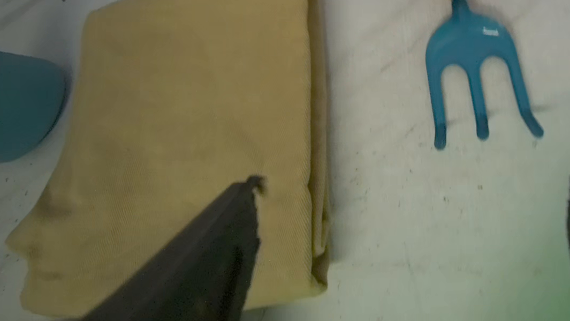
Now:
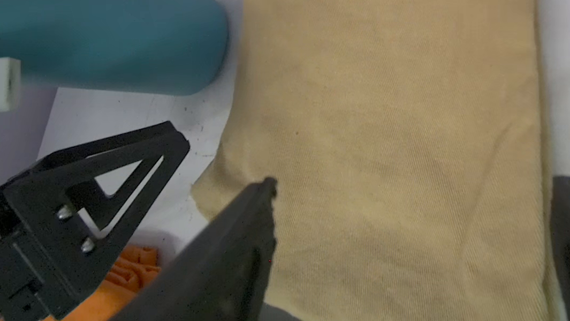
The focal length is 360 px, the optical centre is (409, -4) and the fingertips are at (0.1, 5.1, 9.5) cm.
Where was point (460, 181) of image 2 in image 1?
[259, 139]
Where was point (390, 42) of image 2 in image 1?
[212, 55]
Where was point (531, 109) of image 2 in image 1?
[304, 73]
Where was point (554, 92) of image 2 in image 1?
[333, 69]
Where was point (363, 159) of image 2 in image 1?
[187, 152]
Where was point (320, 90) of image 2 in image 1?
[152, 107]
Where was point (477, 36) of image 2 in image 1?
[272, 35]
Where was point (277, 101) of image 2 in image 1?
[110, 127]
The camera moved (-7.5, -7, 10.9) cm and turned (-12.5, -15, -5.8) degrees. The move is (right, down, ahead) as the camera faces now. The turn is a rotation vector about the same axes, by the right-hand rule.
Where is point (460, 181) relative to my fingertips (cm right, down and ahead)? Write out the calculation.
In image 1: (259, 139)
Lens distortion: small
Corrected for the turn = (259, 139) rotated by (12.5, 15, 5.8) degrees = (358, 38)
Disparity in y = 38 - 181 = -143 px
Pixels from centre = 38 - (-4) = 42 px
Depth = (focal length * move down - pixels from centre * move ahead) / disparity = (360 * (-7) - 42 * 10.9) / (-143) = (-2520 - 457.8) / (-143) = -2977.8 / (-143) = 20.8 cm
Right of the camera: about 3.0 cm
Down from the camera: about 9.9 cm
From the fingertips = (right, down, depth) - fingertips = (3.0, 9.9, 20.8) - (0.1, 5.1, 9.5) = (2.9, 4.8, 11.3) cm
Would the fingertips close on that exact spot? no
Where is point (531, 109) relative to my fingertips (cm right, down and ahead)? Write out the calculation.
In image 1: (304, 73)
Lens distortion: small
Corrected for the turn = (304, 73) rotated by (12.5, 15, 5.8) degrees = (399, -14)
Disparity in x = 399 - 531 = -132 px
Pixels from centre = 399 - 409 = -10 px
Depth = (focal length * move right - pixels from centre * move ahead) / disparity = (360 * (-7.5) - (-10) * 10.9) / (-132) = (-2700 - (-109)) / (-132) = -2591 / (-132) = 19.6 cm
Right of the camera: about 6.7 cm
Down from the camera: about 5.7 cm
From the fingertips = (right, down, depth) - fingertips = (6.7, 5.7, 19.6) - (0.1, 5.1, 9.5) = (6.6, 0.6, 10.1) cm
Would the fingertips close on that exact spot? no
